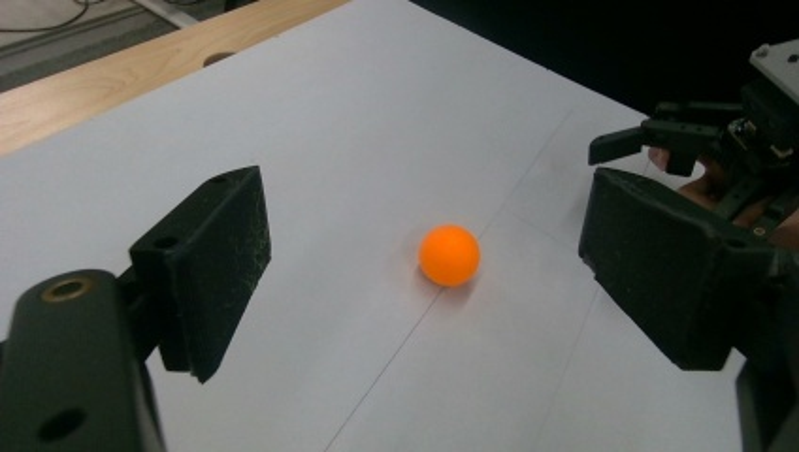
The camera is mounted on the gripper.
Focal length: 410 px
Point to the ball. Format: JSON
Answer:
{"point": [449, 255]}
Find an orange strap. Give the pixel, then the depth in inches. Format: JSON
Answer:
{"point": null, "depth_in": null}
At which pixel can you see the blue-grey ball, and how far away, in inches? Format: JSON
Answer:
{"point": null, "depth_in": null}
